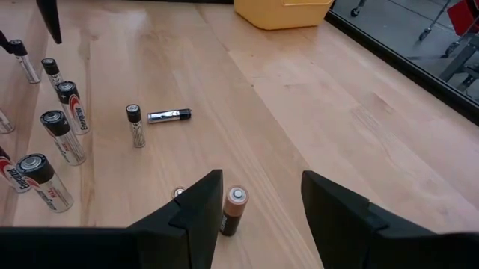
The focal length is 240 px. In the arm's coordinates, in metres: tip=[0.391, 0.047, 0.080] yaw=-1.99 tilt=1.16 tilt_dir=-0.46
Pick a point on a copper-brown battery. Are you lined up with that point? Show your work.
Copper-brown battery: at (233, 209)
Spot straight below the gripper: (242, 252)
Offset right in the image ≈ -0.009 m
Offset up in the image ≈ 0.011 m
Image right, in the arm's axes = (cos(yaw), sin(yaw)) = (cos(-1.99), sin(-1.99)) = (-0.407, -0.913)
Image up, in the arm's axes = (-sin(yaw), cos(yaw)) = (0.913, -0.407)
Move = offset right × image right + offset up × image up = -0.009 × (-0.407, -0.913) + 0.011 × (0.913, -0.407) = (0.014, 0.004) m
New position = tip + move = (0.391, 0.047) + (0.014, 0.004) = (0.405, 0.051) m
Length of the move = √(0.014² + 0.004²) = 0.015 m
Lined up (within 0.02 m)? 0.015 < 0.02, so yes
